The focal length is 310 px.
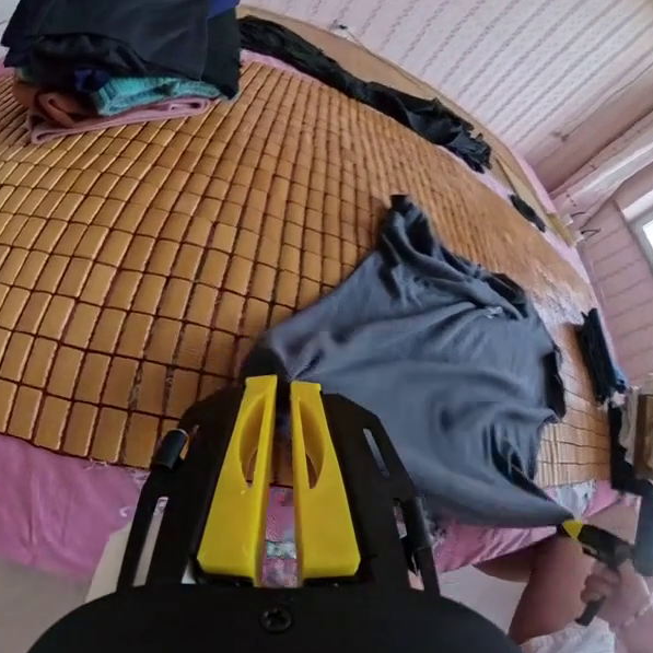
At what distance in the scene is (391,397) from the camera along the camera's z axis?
29.7 cm

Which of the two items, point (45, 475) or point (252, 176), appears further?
point (252, 176)

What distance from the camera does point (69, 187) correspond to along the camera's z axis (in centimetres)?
22.7

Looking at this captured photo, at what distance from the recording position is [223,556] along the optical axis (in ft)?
0.17

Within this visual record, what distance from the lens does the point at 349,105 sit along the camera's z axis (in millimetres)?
608

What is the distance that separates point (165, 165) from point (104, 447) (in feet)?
0.97

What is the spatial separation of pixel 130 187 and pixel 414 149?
2.041 feet

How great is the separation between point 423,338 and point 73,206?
38.8cm

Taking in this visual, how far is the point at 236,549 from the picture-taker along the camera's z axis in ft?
0.17

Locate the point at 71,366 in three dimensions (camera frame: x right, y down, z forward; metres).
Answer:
(-0.179, 0.022, 0.168)

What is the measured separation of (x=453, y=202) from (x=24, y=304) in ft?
2.29

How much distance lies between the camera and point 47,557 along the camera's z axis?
0.11m

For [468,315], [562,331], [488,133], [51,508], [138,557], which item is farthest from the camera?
[488,133]

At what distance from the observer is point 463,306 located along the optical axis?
399 mm

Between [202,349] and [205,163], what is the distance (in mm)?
235

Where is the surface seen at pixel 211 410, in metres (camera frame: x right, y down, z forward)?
(-0.037, 0.027, 0.092)

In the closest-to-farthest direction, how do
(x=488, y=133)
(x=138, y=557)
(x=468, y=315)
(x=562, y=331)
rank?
(x=138, y=557) < (x=468, y=315) < (x=562, y=331) < (x=488, y=133)

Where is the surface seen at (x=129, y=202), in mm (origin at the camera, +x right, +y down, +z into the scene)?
(-183, -126, 248)

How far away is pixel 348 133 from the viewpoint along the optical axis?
0.52m

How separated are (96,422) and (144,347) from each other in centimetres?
6.6

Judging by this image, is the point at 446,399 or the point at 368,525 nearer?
the point at 368,525

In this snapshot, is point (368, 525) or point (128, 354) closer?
point (368, 525)

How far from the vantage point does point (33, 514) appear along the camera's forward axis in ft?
0.38
